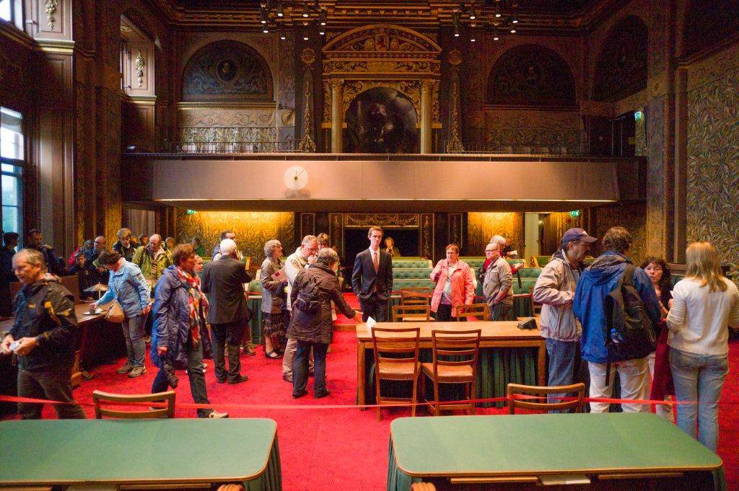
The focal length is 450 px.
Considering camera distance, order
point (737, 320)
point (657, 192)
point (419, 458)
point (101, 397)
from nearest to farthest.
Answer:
1. point (419, 458)
2. point (101, 397)
3. point (737, 320)
4. point (657, 192)

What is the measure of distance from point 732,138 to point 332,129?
378 inches

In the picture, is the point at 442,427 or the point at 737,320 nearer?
the point at 442,427

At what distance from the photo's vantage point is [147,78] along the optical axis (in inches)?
512

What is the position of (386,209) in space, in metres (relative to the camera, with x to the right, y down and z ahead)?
(0.50, -1.05, 13.11)

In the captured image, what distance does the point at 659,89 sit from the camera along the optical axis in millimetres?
10359

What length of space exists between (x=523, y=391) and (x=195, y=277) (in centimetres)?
294

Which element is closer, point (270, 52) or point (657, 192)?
point (657, 192)

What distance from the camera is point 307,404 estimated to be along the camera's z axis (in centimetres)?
434

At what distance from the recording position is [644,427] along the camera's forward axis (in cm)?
212

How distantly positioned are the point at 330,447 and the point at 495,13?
427 inches

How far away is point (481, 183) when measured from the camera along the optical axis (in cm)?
1088

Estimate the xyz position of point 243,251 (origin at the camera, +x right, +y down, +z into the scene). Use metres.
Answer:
(-3.89, 0.18, 13.87)

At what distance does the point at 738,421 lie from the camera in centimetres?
381

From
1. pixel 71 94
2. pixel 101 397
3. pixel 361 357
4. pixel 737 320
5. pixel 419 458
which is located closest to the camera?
pixel 419 458

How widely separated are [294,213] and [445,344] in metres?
10.6

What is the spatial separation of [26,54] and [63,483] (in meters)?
8.73

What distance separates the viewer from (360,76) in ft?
44.4

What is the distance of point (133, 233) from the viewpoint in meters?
12.8

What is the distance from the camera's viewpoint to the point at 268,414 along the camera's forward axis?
415 centimetres

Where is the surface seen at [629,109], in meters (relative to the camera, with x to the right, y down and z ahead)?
(6.96, -3.65, 12.02)

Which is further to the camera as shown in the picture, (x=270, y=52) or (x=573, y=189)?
(x=270, y=52)

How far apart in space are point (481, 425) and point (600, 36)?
14.5 metres
